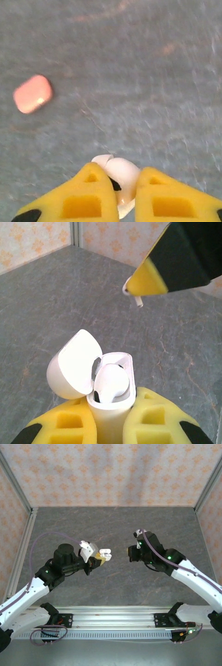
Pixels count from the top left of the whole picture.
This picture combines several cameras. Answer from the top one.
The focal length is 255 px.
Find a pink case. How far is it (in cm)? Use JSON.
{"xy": [33, 94], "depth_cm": 38.4}
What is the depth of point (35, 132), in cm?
38.4
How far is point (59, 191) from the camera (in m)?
0.07
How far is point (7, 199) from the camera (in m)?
0.36
